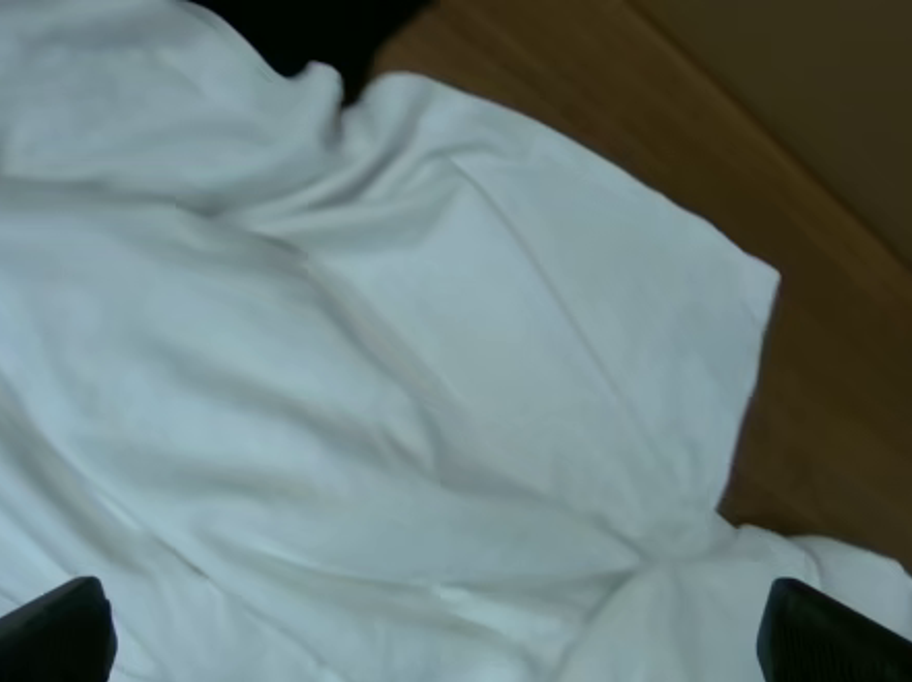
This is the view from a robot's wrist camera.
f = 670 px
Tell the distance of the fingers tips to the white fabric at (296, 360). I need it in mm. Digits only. 178
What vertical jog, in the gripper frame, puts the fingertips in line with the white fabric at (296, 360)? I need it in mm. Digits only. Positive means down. 38
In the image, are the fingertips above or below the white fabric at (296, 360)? below
